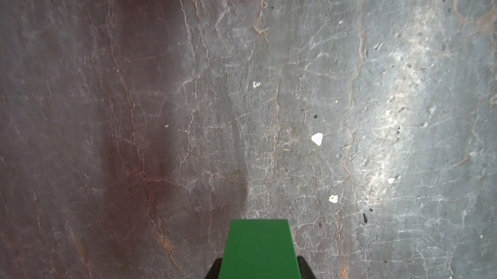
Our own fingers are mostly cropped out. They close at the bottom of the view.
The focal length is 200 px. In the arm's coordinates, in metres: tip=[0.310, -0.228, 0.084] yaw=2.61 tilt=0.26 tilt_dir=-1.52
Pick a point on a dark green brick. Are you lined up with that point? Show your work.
Dark green brick: at (258, 249)
Where the gripper would land: (259, 267)
Gap right in the picture ~ 0.001 m
Gap up in the picture ~ 0.014 m
Picture right, in the arm's axes = (cos(yaw), sin(yaw)) = (cos(2.61), sin(2.61)) = (-0.862, 0.507)
Picture up, in the arm's axes = (-sin(yaw), cos(yaw)) = (-0.507, -0.862)
Move = gap right * picture right + gap up * picture up = 0.001 * (-0.862, 0.507) + 0.014 * (-0.507, -0.862) = (-0.008, -0.012) m
New position = tip + move = (0.310, -0.228) + (-0.008, -0.012) = (0.302, -0.240) m
Length of the move = sqrt((-0.008)**2 + (-0.012)**2) = 0.014 m
Lined up (within 0.02 m)? 0.014 < 0.02, so yes
